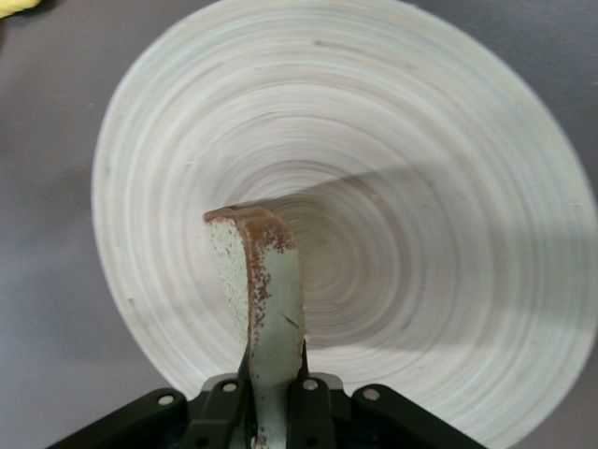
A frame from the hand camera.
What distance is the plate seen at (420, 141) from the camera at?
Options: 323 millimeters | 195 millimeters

195 millimeters

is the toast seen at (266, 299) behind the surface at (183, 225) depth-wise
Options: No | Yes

No

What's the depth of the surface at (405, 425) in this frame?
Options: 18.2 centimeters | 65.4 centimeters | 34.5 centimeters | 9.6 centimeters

9.6 centimeters

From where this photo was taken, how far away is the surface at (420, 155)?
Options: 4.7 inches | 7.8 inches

7.8 inches

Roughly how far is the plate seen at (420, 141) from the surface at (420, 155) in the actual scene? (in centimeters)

0.8 centimeters.

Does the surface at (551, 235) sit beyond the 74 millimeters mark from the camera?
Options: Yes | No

Yes

